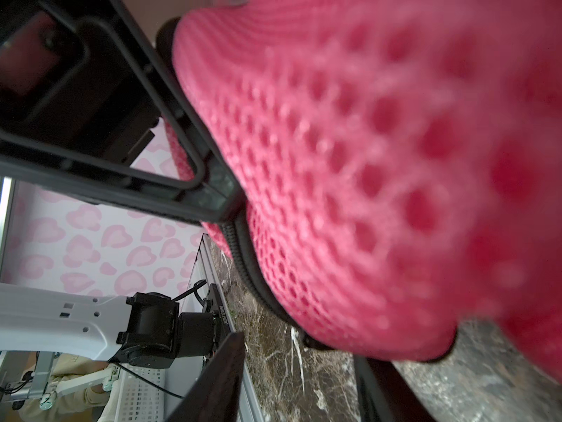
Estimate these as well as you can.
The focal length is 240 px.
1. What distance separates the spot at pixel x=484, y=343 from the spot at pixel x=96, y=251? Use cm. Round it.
74 cm.
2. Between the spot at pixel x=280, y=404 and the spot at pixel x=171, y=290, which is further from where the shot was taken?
The spot at pixel x=171, y=290.
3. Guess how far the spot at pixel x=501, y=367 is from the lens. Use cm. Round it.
11 cm.
